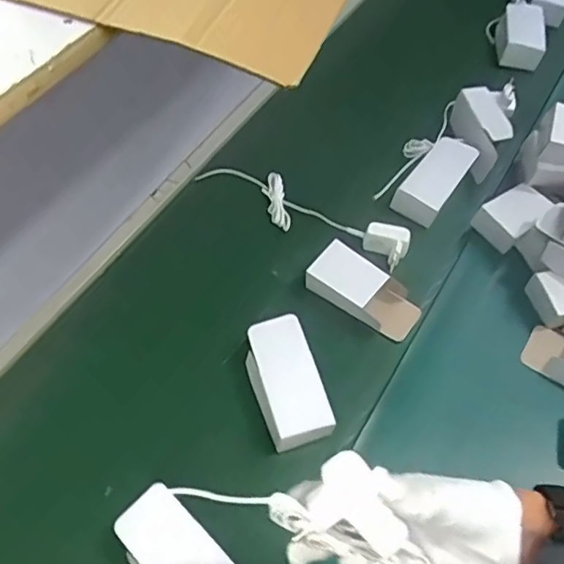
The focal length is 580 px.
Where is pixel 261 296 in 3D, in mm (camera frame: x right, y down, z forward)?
(-28, 19, 777)

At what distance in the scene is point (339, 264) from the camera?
29.46 inches

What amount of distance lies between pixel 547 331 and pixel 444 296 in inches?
5.21

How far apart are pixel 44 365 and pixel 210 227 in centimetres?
28.2

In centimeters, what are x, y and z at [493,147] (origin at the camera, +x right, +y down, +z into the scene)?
(30.9, -19.7, 84.9)

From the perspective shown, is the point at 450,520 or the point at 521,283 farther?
the point at 521,283

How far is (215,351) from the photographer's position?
2.332ft

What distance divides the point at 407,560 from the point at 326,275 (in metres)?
0.409

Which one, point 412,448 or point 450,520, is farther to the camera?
point 412,448

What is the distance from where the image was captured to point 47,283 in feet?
2.481

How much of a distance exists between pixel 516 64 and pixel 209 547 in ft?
3.049

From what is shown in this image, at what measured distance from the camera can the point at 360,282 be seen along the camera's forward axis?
75.7 cm

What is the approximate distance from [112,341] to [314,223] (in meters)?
0.316

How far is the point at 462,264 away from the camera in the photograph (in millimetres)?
784

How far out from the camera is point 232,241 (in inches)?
31.90

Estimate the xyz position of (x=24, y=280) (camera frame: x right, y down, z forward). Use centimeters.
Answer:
(-32.5, -0.2, 73.4)

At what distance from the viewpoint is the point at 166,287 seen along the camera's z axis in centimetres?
73.3

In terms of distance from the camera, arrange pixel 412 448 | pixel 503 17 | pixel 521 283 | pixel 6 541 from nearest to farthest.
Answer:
1. pixel 6 541
2. pixel 521 283
3. pixel 412 448
4. pixel 503 17

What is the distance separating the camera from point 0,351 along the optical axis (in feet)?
2.378

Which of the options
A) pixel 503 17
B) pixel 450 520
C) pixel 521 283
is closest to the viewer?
pixel 450 520

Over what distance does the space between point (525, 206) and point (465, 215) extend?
0.078 m

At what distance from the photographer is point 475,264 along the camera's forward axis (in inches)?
30.89

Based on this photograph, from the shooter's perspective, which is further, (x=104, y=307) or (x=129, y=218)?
(x=129, y=218)
